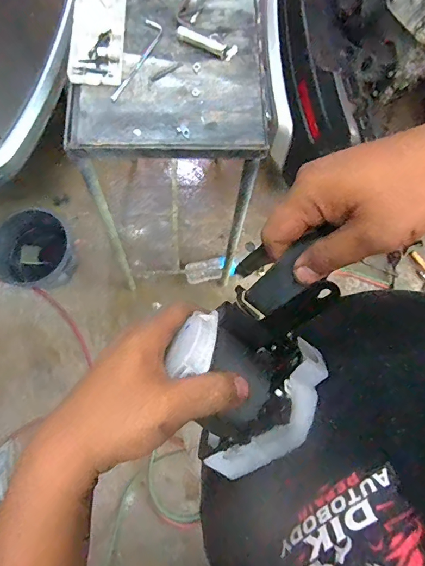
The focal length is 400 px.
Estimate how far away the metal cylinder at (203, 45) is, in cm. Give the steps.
Edges: (176, 31), (236, 53)
Actual span: about 11.0 cm
Span in the image = sqrt((236 - 176)^2 + (53 - 31)^2) = 64 px
Distance from the camera = focal length * actual span / span in the image = 400 * 11.0 / 64 = 68.8 cm
